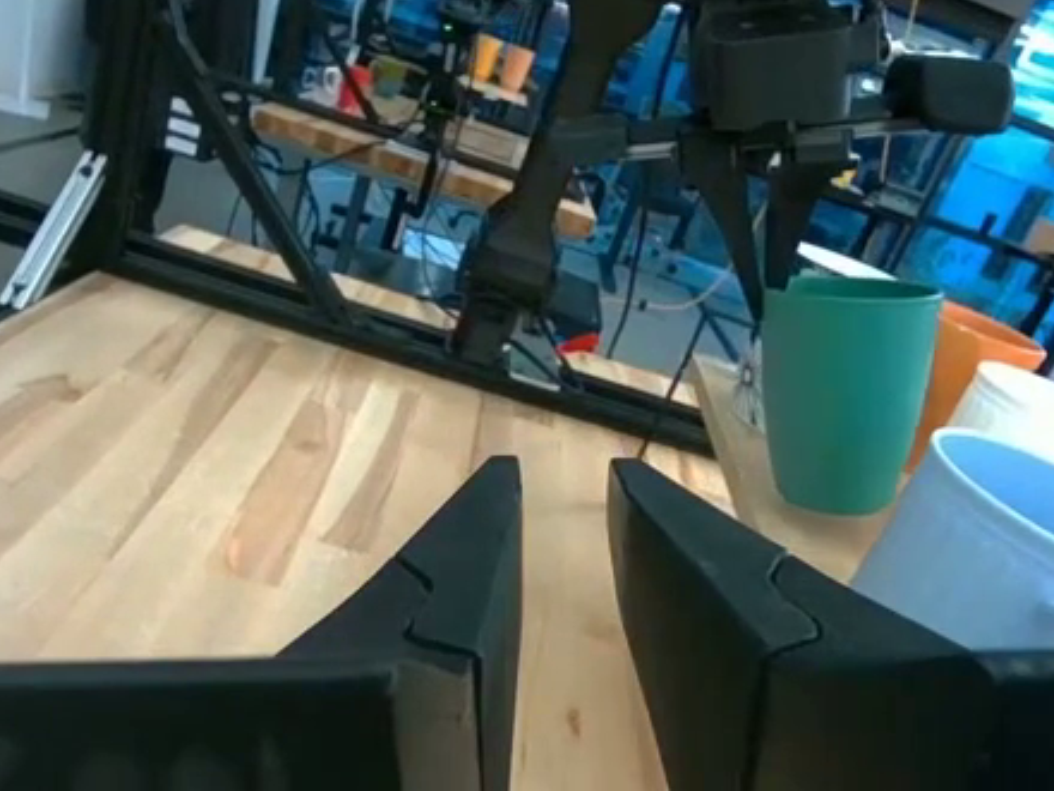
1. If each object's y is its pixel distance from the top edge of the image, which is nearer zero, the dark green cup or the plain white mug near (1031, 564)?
The dark green cup
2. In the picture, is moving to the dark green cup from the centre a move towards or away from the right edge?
Towards
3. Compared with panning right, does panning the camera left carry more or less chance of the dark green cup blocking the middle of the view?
Less
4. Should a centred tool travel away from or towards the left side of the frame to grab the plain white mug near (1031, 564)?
Away from
